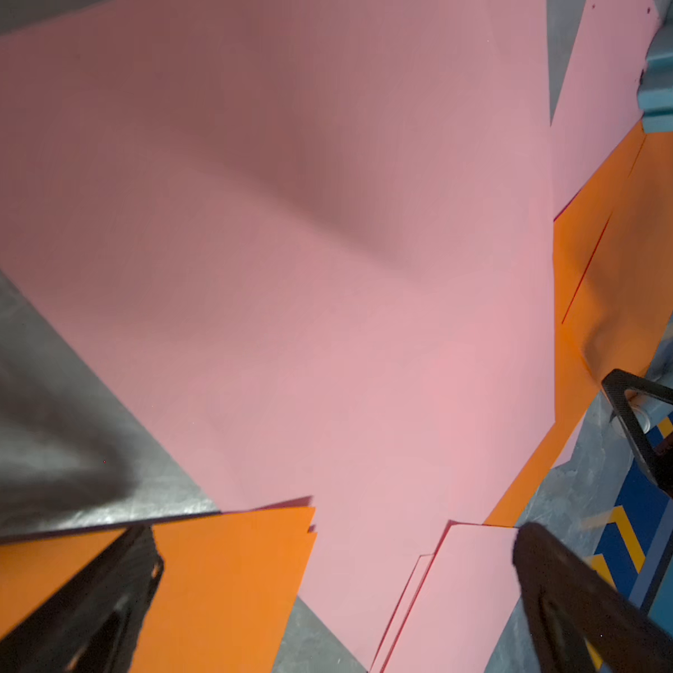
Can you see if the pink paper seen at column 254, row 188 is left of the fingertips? yep
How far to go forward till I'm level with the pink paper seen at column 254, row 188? Roughly 4.4 cm ahead of the tips.
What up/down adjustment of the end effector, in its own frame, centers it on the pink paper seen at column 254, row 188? Move the gripper 7.4 cm up.
